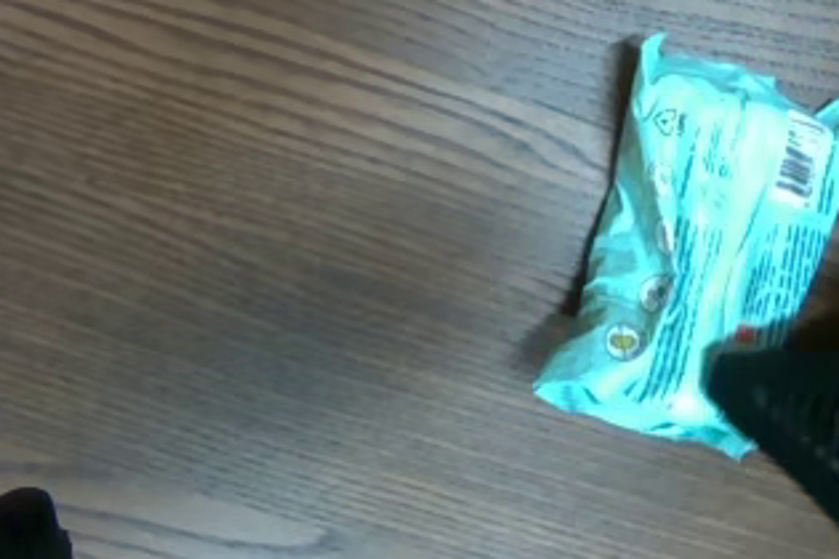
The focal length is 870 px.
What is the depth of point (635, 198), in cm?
27.8
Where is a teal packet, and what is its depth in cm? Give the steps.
Pixel: (731, 163)
Edge pixels: (644, 432), (758, 74)
Span in pixels = sqrt((758 - 644)^2 + (432 - 74)^2) = 376 px
True span ≈ 12.0 cm
Depth = focal length * true span / span in pixels = 870 * 12.0 / 376 = 27.8 cm
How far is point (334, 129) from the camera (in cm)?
28.3
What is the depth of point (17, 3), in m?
0.270
